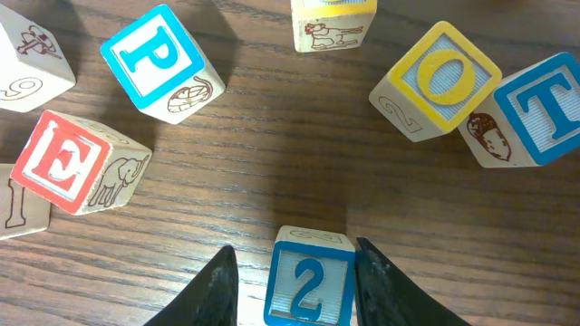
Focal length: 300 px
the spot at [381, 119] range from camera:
131 mm
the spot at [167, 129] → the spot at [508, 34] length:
160 mm
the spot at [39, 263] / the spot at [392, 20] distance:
197 mm
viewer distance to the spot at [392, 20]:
133 mm
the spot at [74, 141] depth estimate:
105 mm
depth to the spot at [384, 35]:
133 mm
